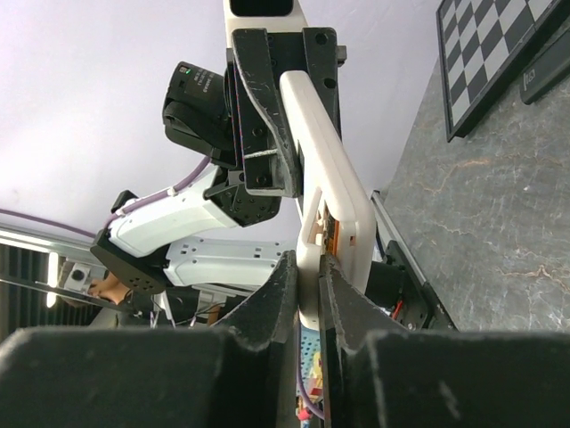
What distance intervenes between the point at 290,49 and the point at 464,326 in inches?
12.41

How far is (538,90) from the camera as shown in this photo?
0.336 meters

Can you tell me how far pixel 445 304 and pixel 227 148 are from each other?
29.6 centimetres

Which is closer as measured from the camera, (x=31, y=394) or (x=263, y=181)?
(x=31, y=394)

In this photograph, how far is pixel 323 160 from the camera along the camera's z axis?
5.74 inches

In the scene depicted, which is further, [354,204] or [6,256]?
[6,256]

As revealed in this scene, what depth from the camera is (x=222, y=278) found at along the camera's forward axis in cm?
53.5

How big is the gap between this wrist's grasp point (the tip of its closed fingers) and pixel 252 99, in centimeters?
10.9

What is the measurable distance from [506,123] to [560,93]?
7.3 cm

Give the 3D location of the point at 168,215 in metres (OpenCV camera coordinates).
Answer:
(-0.130, 0.002, 0.445)

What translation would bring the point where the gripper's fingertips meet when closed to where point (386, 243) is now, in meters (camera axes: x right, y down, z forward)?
(0.168, 0.035, 0.515)

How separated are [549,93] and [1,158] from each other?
0.938 meters

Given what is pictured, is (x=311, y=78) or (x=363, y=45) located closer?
(x=311, y=78)

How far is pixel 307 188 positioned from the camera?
0.537 ft

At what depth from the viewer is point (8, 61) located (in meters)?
0.736

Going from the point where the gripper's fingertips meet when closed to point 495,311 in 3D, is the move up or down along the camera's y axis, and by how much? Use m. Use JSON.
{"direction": "down", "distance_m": 0.073}

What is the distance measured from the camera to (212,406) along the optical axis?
0.030 m

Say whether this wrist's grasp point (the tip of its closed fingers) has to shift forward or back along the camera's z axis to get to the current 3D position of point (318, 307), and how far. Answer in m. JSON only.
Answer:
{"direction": "back", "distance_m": 0.059}

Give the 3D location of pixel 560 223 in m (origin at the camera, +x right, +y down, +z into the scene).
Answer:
(0.218, 0.007, 0.286)

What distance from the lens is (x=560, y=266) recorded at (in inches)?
10.88

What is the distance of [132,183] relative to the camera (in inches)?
32.28

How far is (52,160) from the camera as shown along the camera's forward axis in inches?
31.81

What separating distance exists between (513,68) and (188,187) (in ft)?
1.208

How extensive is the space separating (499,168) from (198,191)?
0.319m

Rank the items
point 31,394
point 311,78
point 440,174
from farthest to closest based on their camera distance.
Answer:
point 440,174 > point 311,78 > point 31,394

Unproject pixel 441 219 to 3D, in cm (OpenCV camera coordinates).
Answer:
(20.3, 0.8, 48.5)

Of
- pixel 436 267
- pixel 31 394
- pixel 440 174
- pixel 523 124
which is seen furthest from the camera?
pixel 440 174
